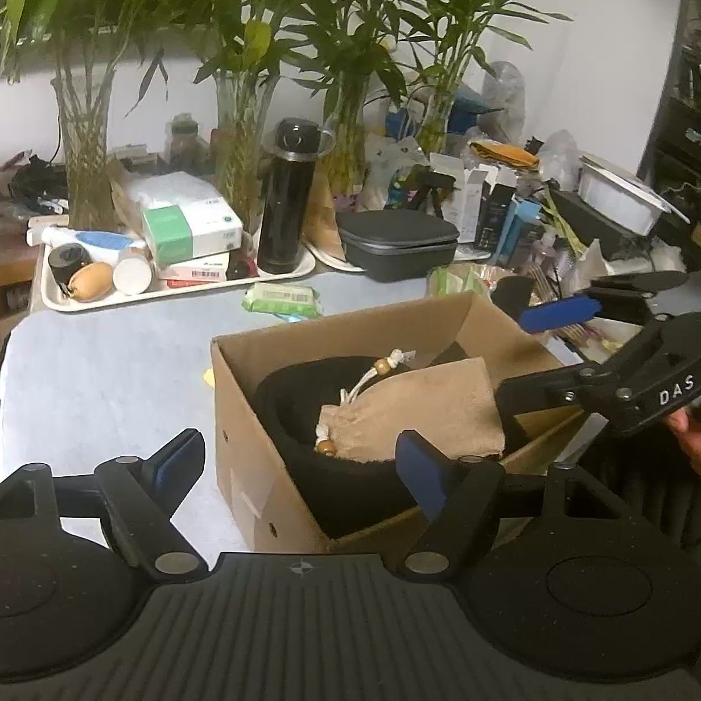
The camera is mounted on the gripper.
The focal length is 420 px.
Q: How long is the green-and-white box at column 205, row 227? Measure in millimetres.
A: 139 mm
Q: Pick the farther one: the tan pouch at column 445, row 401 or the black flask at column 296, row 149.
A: The black flask
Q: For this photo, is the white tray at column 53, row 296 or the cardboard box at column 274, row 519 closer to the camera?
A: The cardboard box
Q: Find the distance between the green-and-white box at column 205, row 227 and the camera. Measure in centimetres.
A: 57 cm
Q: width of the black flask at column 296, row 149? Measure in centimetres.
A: 6 cm
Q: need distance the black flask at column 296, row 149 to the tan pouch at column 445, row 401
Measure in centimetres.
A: 41 cm
